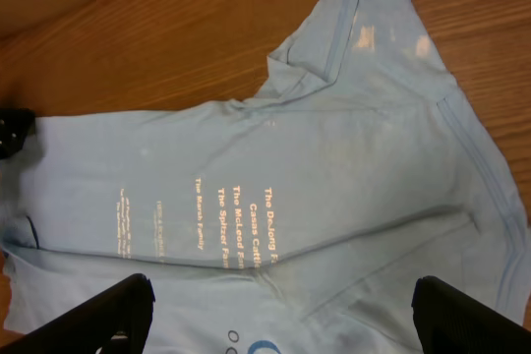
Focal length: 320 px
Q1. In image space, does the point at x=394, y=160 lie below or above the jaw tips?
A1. In the picture, the point at x=394, y=160 is above the jaw tips.

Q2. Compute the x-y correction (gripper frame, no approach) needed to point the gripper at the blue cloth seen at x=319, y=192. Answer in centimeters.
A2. The in-plane displacement from the gripper axis to the blue cloth seen at x=319, y=192 amounts to 3.7 cm to the right and 8.4 cm down.

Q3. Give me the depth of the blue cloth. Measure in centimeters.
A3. The blue cloth sits 33.6 cm from the camera.

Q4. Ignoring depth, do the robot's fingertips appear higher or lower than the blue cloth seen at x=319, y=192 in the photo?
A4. The robot's fingertips are lower in the photo.

